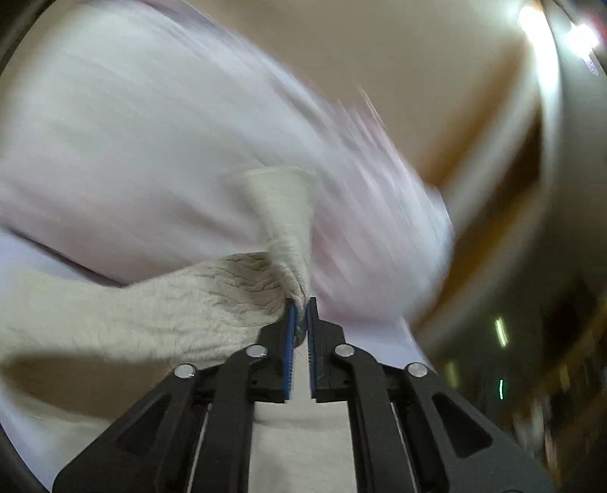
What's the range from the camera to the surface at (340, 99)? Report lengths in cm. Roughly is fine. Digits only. 34
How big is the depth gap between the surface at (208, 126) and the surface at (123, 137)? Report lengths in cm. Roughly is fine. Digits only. 5
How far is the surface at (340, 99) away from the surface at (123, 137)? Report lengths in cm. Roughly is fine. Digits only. 34
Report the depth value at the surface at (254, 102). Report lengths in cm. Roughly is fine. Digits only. 21
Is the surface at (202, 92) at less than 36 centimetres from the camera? yes
